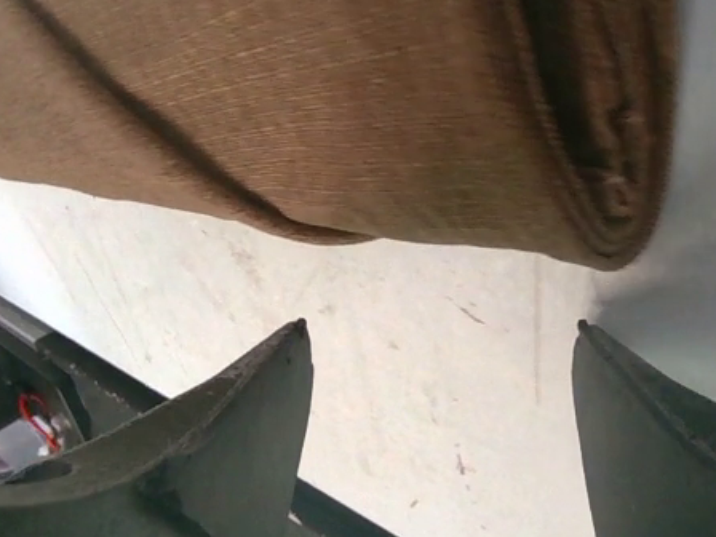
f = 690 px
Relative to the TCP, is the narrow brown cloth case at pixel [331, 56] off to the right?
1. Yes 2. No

2

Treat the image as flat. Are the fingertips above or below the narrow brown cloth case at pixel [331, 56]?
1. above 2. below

2

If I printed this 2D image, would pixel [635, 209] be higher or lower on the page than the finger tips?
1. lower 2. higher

2

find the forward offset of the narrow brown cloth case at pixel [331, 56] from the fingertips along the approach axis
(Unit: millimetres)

18 millimetres

